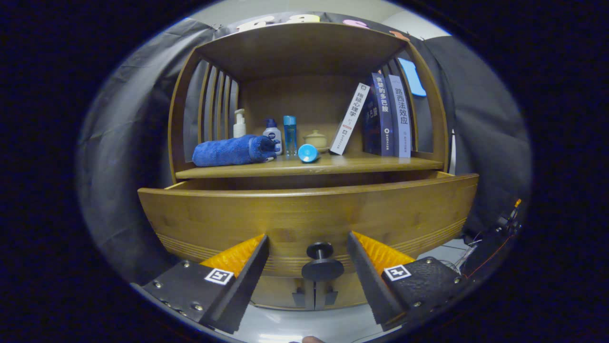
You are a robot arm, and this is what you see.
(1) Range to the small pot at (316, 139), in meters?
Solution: Maybe 0.451m.
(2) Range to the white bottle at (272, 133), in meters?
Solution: Maybe 0.475m.
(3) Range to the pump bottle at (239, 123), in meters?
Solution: Maybe 0.436m.
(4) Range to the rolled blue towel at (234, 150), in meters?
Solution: Maybe 0.266m.
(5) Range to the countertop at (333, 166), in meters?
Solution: Maybe 0.229m.
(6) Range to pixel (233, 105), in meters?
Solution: Maybe 0.467m.
